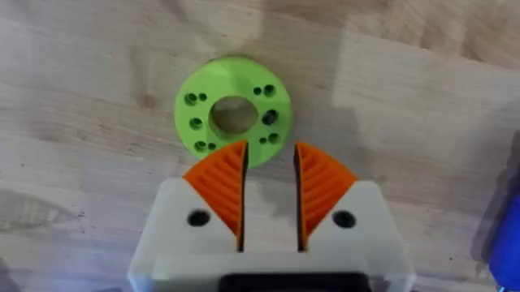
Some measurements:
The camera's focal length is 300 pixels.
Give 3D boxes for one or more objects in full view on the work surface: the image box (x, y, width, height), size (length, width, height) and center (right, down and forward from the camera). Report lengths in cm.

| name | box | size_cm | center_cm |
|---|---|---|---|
| green plastic ring | [174, 57, 118, 111] | [8.8, 8.1, 2.3] | [-1.9, -2.9, 23.8] |

